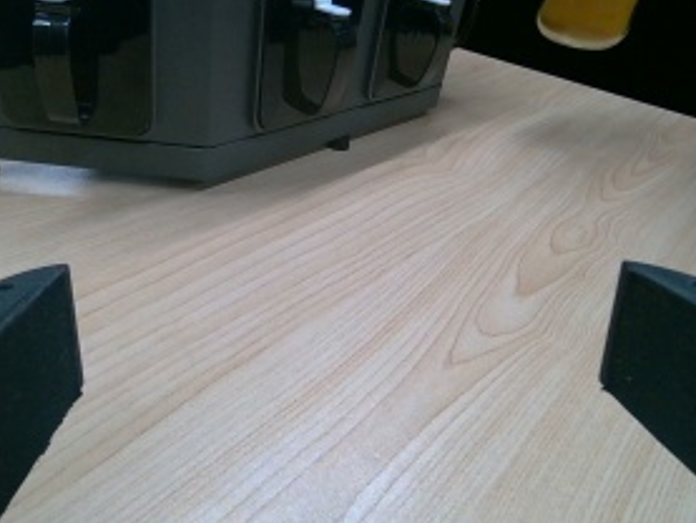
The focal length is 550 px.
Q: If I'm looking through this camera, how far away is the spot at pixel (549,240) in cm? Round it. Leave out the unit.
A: 35
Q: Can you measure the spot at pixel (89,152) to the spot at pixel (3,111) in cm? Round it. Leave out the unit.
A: 5
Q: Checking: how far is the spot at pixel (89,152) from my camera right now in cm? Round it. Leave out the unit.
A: 31
